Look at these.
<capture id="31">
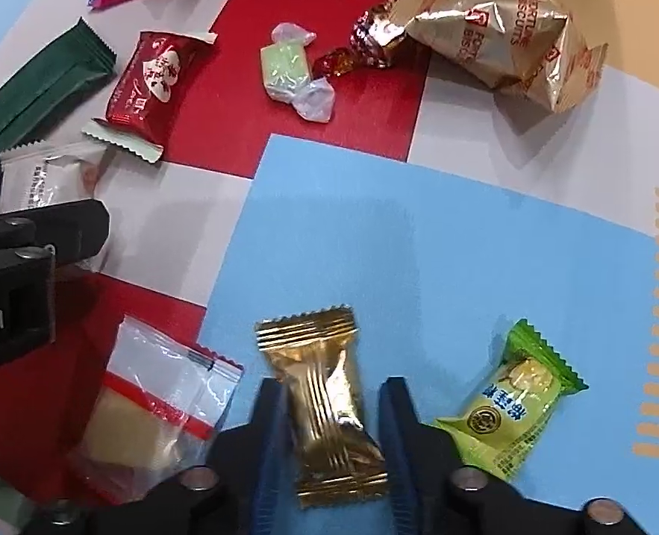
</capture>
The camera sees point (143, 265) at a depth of 0.149 m.
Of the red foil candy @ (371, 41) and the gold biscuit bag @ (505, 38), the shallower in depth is the gold biscuit bag.
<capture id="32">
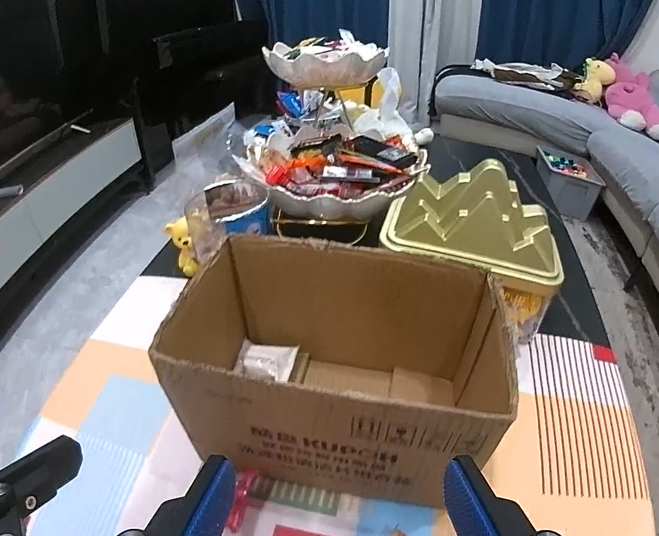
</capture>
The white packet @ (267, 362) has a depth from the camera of 0.371 m.
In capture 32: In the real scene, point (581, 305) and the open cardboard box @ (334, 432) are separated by 0.452 m, point to point.
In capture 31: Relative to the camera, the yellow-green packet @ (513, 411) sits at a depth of 0.115 m.
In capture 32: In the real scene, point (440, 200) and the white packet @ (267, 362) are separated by 0.241 m, point to point.
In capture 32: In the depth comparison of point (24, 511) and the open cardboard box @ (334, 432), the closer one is point (24, 511).
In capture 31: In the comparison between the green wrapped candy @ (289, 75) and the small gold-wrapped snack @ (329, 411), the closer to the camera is the small gold-wrapped snack.
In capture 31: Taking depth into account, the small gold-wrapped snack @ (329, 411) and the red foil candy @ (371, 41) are 0.127 m apart.
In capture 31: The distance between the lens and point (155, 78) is 0.150 m.
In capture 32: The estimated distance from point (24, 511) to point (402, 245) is 0.387 m.
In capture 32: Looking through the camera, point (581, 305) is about 0.495 m away.
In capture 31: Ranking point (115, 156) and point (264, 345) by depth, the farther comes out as point (115, 156).
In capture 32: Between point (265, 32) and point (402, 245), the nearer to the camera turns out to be point (402, 245).
